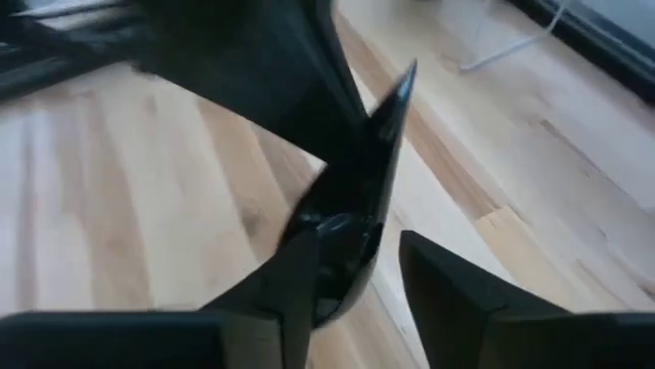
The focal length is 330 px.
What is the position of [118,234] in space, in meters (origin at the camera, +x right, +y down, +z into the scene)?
(-0.185, 0.043, 0.290)

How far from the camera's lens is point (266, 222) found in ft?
0.95

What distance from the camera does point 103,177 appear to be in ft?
1.05

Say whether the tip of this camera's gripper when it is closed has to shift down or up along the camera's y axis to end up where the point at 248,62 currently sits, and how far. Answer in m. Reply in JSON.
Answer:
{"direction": "up", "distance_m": 0.056}

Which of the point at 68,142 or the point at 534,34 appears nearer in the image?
the point at 68,142

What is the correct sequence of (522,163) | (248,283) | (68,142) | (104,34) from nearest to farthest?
(248,283)
(104,34)
(522,163)
(68,142)

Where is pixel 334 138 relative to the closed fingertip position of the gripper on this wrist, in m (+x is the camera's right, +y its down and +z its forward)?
(-0.008, -0.035, 0.011)

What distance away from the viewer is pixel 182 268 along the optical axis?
272 mm

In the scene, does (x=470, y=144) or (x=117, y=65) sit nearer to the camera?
(x=470, y=144)

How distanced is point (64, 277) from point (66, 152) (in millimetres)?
139

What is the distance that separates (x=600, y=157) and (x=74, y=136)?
0.52 meters

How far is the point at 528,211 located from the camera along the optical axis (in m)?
0.28

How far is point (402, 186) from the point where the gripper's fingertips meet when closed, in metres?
0.20

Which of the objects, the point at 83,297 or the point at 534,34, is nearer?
the point at 83,297

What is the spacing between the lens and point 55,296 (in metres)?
0.27

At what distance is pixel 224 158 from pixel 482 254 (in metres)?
0.25

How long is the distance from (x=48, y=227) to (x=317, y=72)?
32.5cm

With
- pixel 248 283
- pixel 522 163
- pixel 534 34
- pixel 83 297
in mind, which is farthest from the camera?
pixel 534 34

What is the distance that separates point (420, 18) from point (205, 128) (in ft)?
0.96

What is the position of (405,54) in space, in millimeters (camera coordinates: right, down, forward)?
(91, -151, 381)

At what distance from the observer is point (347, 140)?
12.2 centimetres

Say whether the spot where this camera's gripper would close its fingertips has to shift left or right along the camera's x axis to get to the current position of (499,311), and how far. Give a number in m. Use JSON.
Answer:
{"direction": "right", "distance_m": 0.020}

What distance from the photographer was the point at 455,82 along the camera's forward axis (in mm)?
354

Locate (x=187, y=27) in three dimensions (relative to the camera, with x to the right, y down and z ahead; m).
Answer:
(-0.041, -0.046, 0.097)

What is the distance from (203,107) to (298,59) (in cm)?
29.1

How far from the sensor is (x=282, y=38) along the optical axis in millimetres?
98

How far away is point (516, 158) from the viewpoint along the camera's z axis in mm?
304
